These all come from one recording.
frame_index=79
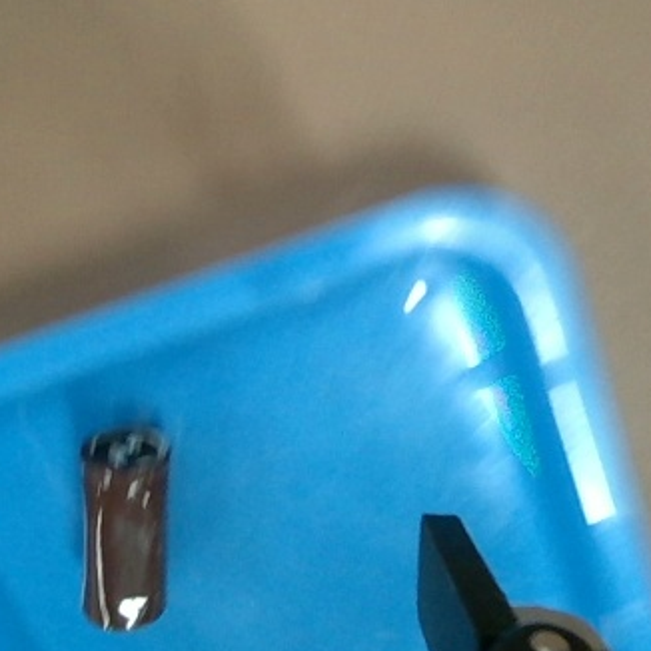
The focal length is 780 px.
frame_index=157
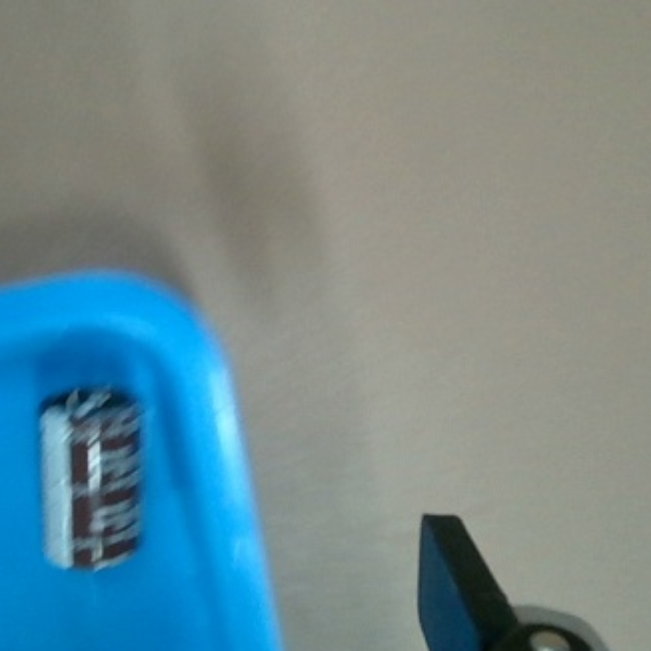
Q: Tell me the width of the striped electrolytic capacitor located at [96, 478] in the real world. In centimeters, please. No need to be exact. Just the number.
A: 3
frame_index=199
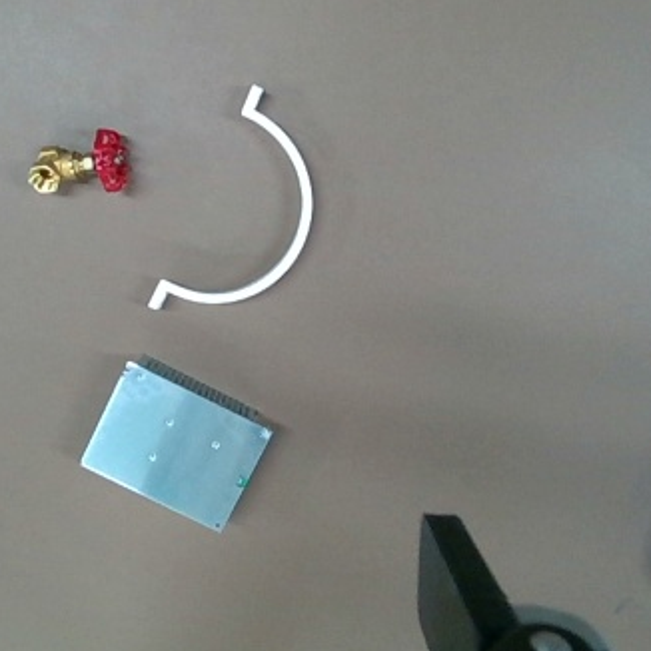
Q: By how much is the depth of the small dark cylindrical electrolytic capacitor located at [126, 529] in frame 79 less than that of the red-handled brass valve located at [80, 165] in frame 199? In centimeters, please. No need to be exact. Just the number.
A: 38
